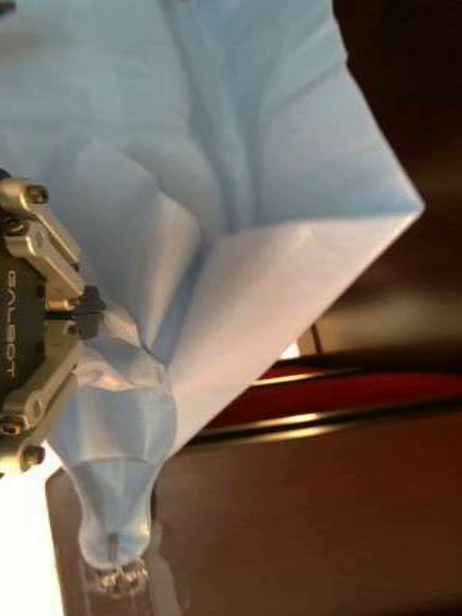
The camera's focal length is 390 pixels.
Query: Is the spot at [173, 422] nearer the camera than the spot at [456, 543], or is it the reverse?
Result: The spot at [173, 422].
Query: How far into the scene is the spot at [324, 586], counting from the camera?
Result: 265mm.
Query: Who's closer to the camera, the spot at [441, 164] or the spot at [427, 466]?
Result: The spot at [427, 466].
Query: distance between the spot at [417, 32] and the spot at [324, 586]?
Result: 666mm.
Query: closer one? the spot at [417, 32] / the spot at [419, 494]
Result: The spot at [419, 494].
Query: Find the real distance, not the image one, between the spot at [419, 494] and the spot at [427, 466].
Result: 20mm.
